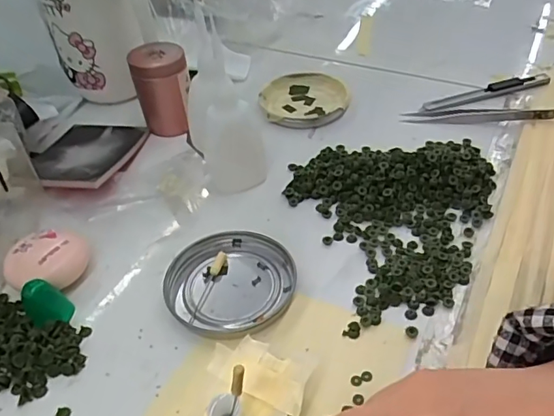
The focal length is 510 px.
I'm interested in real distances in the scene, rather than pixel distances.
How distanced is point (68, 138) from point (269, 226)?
20.1cm

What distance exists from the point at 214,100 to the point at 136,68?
9.6 cm

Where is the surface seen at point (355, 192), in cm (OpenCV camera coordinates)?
(5.7, -1.1, 36.6)

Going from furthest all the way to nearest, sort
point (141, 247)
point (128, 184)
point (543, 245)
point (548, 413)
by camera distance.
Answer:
point (128, 184) → point (141, 247) → point (543, 245) → point (548, 413)

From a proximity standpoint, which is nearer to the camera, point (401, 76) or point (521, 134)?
point (521, 134)

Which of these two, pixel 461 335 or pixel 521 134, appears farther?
pixel 521 134

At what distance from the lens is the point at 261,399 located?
0.754 ft

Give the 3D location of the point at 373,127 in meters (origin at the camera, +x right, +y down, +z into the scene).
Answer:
(0.087, -0.072, 0.459)

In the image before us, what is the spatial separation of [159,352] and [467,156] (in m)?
0.263

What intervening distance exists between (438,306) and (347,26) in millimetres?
434

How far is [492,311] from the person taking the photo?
28.6 centimetres

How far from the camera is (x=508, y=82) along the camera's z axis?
0.462 m

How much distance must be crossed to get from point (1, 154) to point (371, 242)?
0.807 feet

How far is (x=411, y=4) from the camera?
2.085 feet

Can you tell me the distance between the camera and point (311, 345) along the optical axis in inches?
11.24

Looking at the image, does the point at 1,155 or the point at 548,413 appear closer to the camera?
the point at 548,413

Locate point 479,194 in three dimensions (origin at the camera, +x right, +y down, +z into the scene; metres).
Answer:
(0.146, -0.009, 0.358)

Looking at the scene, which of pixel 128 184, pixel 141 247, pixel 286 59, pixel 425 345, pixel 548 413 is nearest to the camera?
pixel 548 413

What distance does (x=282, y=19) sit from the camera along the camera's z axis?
2.004 feet

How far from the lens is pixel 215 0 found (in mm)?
539

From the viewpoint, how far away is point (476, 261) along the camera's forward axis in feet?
1.043

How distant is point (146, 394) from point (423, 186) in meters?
0.230

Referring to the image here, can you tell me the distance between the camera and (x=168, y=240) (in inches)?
14.00
